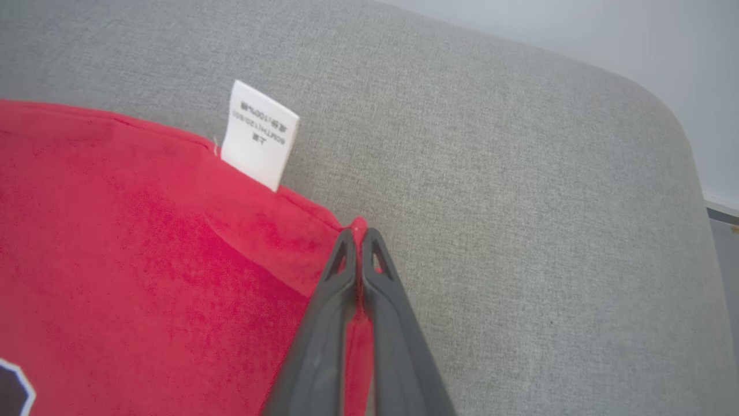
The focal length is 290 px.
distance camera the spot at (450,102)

~196 mm

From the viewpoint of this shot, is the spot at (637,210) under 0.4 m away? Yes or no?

yes

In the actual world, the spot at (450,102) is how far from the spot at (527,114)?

~62 mm

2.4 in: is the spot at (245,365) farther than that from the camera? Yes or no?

yes

